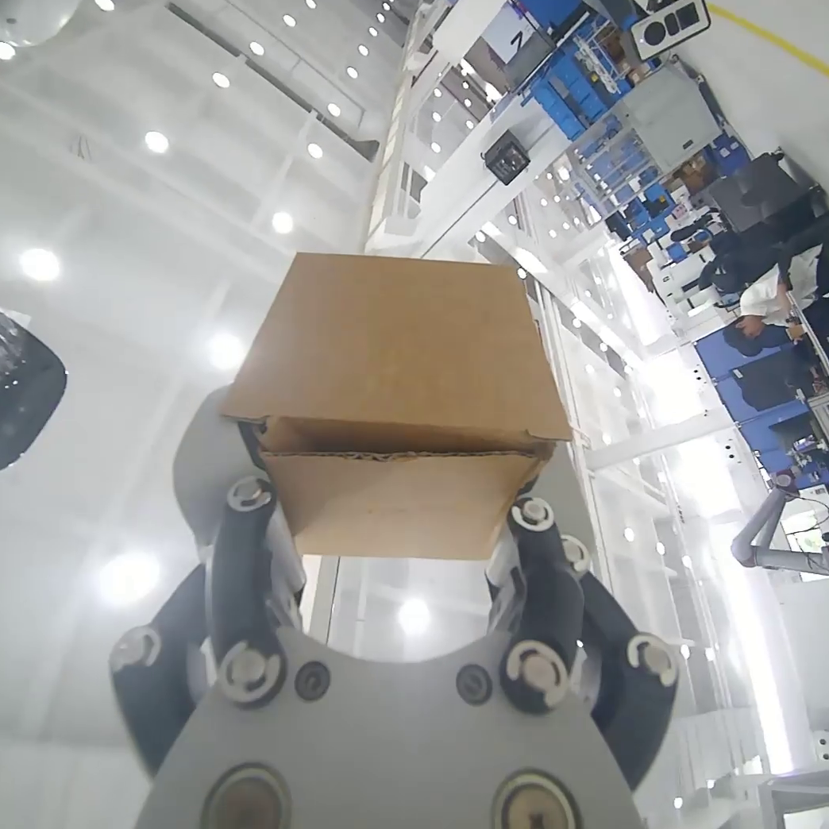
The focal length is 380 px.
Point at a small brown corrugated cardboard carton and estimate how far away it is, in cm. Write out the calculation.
Location: (399, 395)
Edge pixels: (226, 400), (564, 413)
Size in the image = √((564 − 226)² + (413 − 400)²) = 338 px
Actual size ≈ 8.2 cm
Depth = focal length × actual size / size in the image = 380 × 8.2 / 338 = 9.2 cm
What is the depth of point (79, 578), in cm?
420.7
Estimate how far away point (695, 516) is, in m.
6.652
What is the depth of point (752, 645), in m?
5.477
